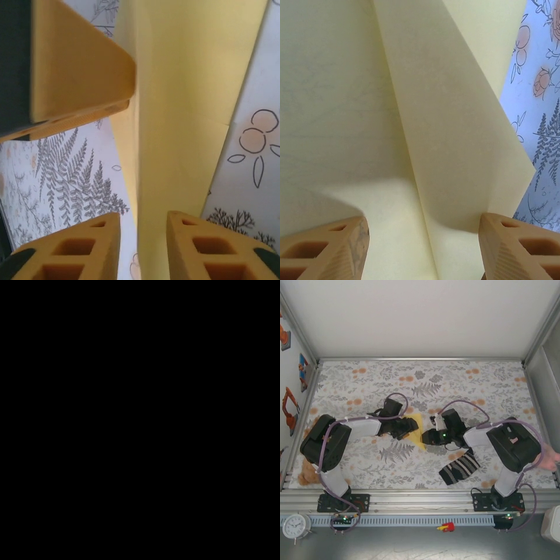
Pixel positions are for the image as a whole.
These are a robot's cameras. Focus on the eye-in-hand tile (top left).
For the arm to point straight at the paper at <188, 116>, its up/down shift in the gripper's own frame is 0.037 m up.
Only counting the approach direction, the paper at <188, 116> is forward of the fingertip plane by 0.025 m.
The paper at <188, 116> lies to the gripper's right.
